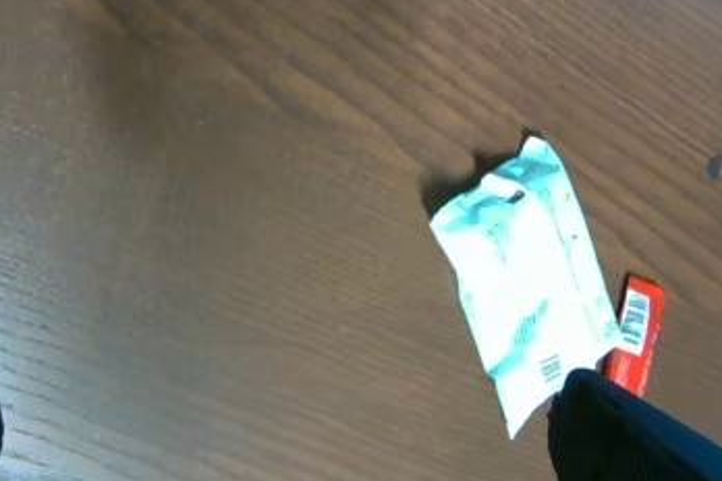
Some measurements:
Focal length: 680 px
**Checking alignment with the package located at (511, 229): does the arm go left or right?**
right

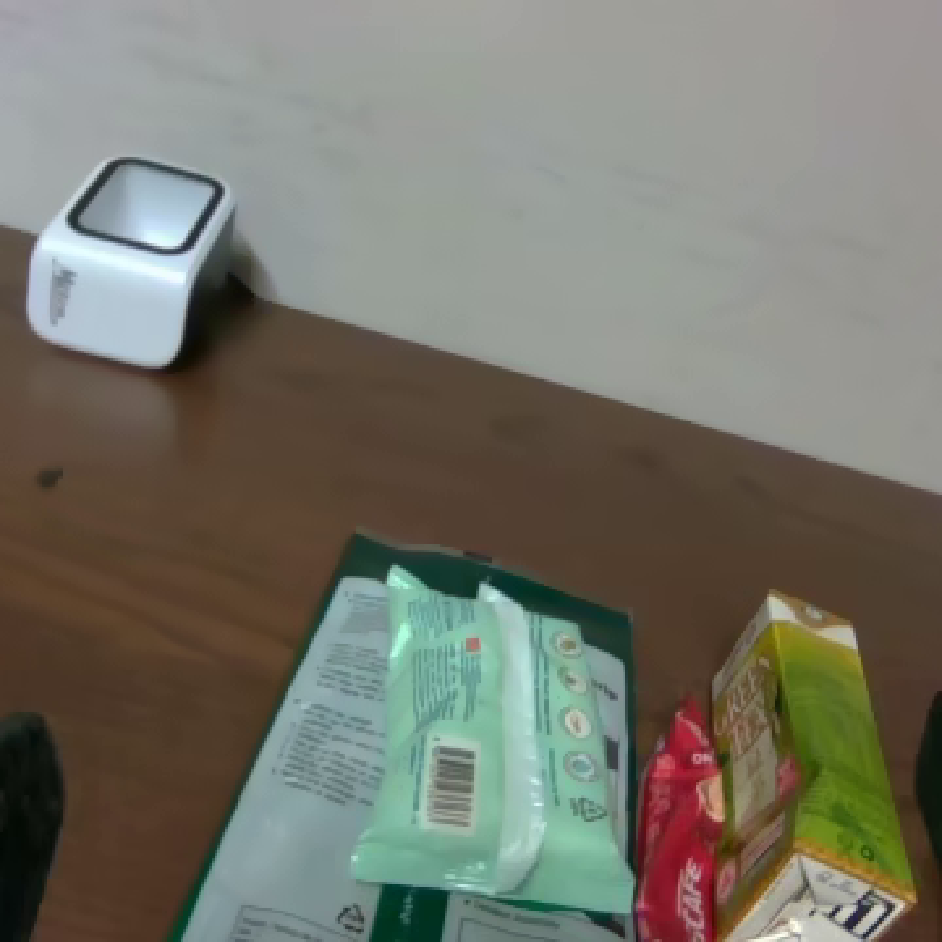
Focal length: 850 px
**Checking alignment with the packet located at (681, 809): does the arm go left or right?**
right

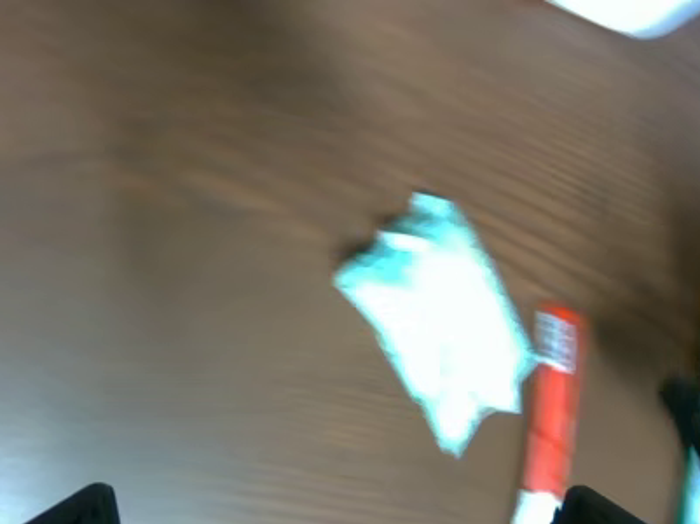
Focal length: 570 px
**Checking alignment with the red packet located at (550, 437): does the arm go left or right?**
right

